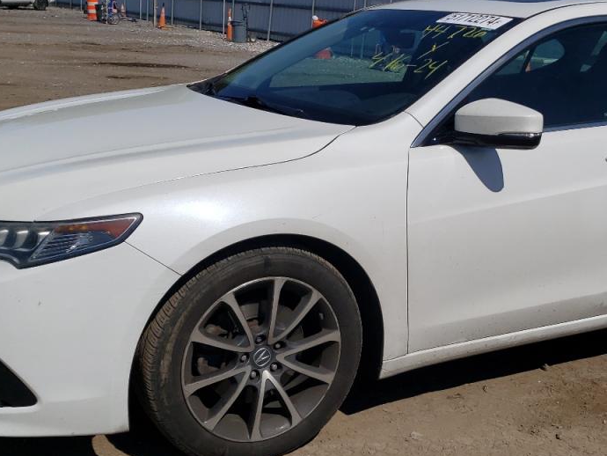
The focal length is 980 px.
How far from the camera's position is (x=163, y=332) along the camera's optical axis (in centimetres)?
319

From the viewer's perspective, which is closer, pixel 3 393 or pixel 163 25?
pixel 3 393

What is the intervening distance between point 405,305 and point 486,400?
83 centimetres

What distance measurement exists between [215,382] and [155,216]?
623 millimetres

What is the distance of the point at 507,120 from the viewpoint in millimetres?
3516

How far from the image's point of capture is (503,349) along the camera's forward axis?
4544mm

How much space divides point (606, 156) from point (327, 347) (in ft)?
4.77

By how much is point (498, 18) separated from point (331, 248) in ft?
4.50

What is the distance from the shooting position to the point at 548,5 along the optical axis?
424 cm

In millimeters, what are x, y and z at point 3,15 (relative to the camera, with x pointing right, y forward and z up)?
(-12735, 42920, 9046)

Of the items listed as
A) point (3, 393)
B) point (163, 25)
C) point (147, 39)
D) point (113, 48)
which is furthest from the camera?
point (163, 25)

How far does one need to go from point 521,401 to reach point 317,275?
1.31m

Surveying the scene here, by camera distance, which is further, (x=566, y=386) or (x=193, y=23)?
(x=193, y=23)

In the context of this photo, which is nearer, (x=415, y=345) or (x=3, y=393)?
(x=3, y=393)

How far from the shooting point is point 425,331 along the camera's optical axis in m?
3.71

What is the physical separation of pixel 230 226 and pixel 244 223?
46mm

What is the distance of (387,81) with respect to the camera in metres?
4.01

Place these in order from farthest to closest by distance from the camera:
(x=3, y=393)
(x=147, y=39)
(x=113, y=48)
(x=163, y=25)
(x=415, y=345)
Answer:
(x=163, y=25) > (x=147, y=39) > (x=113, y=48) > (x=415, y=345) > (x=3, y=393)

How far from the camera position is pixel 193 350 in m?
3.31

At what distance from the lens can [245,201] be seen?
3.25 m

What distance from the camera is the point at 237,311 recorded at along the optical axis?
10.9ft

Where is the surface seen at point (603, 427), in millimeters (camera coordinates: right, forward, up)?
(1230, 3949, -820)

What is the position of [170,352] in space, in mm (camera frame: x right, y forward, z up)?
(-428, 3209, -402)
